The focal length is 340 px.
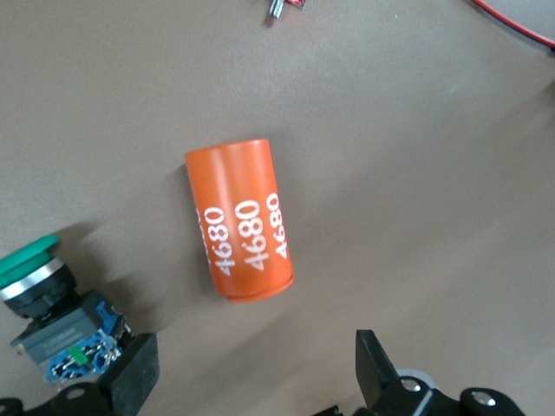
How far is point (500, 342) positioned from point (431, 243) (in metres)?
0.108

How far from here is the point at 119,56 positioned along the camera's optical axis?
181 mm

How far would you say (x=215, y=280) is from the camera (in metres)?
0.178

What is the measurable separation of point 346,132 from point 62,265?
0.180 metres

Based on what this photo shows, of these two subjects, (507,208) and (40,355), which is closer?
(40,355)

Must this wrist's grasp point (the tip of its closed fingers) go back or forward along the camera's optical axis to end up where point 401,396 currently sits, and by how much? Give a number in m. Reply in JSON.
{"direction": "back", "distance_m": 0.065}

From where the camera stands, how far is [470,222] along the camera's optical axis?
9.64 inches

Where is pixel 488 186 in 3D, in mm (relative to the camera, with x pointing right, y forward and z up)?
(153, 245, 18)

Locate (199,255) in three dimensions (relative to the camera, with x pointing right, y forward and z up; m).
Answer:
(-0.049, 0.204, -0.026)

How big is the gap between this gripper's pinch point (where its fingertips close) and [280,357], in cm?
6.8

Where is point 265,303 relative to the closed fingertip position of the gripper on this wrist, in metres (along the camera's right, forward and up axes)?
(0.001, 0.052, 0.003)

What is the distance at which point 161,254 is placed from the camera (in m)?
0.199

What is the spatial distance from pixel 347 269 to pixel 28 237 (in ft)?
0.623

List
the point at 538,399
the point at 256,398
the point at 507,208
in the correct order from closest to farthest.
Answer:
1. the point at 256,398
2. the point at 507,208
3. the point at 538,399

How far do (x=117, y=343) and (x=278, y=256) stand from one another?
0.326 ft

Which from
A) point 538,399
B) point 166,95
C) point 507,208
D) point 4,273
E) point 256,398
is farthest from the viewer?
point 538,399

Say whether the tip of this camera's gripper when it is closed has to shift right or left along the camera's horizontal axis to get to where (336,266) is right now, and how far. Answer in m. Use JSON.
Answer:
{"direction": "right", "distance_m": 0.048}

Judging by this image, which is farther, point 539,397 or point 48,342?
point 539,397

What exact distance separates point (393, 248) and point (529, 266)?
0.123m

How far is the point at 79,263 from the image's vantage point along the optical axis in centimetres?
18.9

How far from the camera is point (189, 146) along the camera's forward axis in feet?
0.641

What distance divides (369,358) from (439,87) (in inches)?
7.41

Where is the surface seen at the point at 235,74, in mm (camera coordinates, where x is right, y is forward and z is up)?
(-26, 196, 81)

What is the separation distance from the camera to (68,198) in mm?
184

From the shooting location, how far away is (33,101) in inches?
6.87

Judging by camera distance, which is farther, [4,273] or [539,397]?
[539,397]

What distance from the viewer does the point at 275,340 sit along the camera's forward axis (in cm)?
22.0
